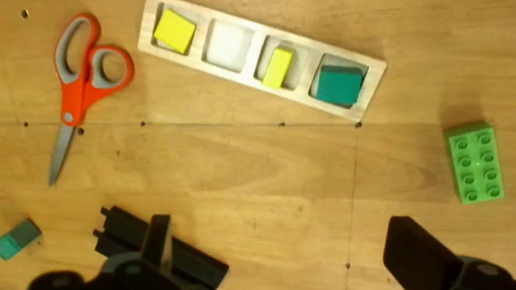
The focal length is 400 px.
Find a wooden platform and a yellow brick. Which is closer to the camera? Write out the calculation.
Wooden platform: pixel (282, 184), depth ≈ 40.6 cm
Yellow brick: pixel (174, 30), depth ≈ 36.2 cm
Depths: 36.2 < 40.6
Answer: yellow brick
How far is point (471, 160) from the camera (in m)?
0.330
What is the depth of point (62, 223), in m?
0.506
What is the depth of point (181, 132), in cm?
41.4
